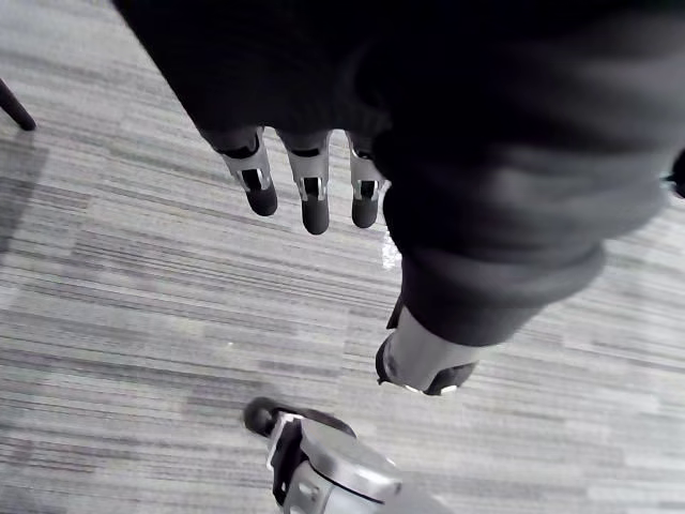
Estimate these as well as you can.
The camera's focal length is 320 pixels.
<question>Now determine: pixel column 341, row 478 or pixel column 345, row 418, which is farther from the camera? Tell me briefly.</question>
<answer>Pixel column 345, row 418 is deeper.</answer>
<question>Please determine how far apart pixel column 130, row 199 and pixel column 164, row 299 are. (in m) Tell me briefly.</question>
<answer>Somewhere around 0.170 meters.</answer>
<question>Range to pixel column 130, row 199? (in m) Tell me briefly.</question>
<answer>The depth is 0.510 meters.</answer>
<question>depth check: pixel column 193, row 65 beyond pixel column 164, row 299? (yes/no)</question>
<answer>No.</answer>
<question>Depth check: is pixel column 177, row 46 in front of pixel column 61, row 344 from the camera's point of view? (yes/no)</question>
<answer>Yes.</answer>
